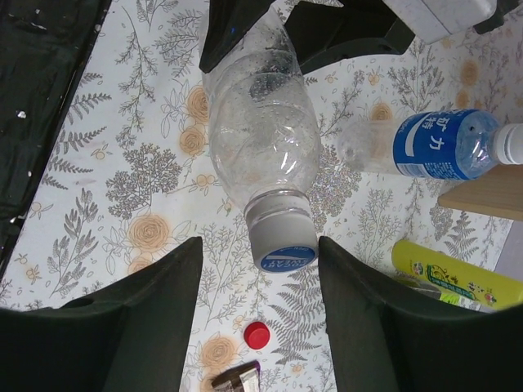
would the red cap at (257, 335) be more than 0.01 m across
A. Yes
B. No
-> A
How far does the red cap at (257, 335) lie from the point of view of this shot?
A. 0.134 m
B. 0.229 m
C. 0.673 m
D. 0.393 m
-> D
